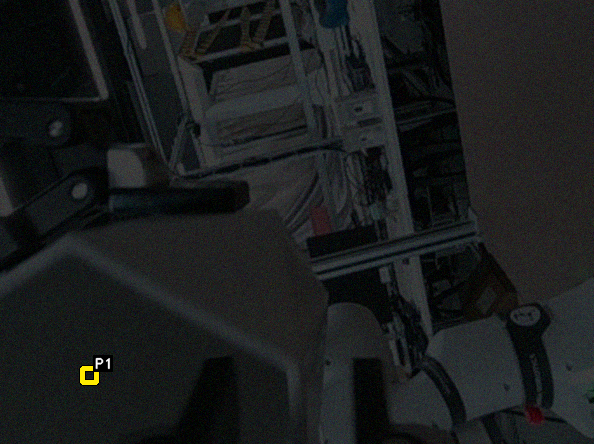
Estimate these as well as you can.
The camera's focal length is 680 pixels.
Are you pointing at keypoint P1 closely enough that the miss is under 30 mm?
No.

